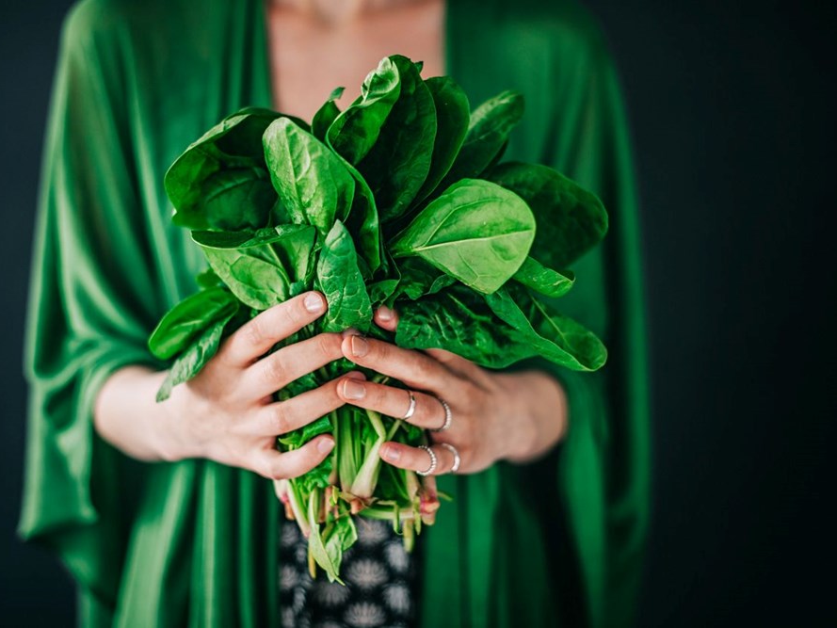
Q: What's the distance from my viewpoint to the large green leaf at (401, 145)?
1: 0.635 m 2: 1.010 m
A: 1
